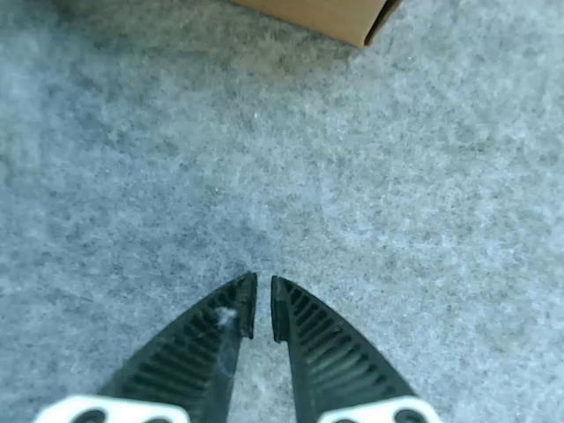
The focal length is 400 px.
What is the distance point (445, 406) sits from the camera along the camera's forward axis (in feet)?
0.446

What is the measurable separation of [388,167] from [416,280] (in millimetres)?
41

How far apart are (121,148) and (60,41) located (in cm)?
4.2

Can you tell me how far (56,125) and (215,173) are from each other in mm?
54

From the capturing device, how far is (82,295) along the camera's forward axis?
4.96 inches

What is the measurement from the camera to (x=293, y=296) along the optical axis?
4.48 inches

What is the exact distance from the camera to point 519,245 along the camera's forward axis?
5.69 inches

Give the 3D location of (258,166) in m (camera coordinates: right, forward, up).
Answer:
(-0.012, 0.136, 0.015)

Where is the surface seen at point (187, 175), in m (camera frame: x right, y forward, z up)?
(-0.035, 0.133, 0.012)

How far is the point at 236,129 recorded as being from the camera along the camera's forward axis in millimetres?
137

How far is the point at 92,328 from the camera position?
0.410 ft

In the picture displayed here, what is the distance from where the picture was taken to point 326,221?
137 mm

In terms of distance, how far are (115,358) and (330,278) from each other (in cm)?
7.3

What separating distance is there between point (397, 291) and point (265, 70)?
90 millimetres

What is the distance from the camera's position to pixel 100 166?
0.131 metres

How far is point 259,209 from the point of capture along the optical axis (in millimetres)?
135

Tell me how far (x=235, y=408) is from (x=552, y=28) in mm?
181

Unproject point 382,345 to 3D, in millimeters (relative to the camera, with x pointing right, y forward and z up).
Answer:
(31, 136, -46)
